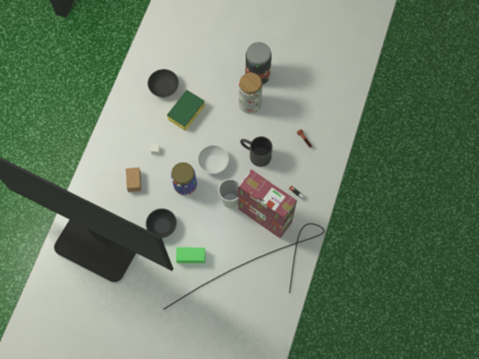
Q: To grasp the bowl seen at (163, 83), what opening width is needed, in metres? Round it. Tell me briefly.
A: About 0.1 m across.
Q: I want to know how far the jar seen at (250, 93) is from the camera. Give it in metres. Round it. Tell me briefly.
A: Depth: 2.1 m.
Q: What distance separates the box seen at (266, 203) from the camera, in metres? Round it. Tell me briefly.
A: Roughly 1.9 m from the viewpoint.
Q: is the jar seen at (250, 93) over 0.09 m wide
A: No
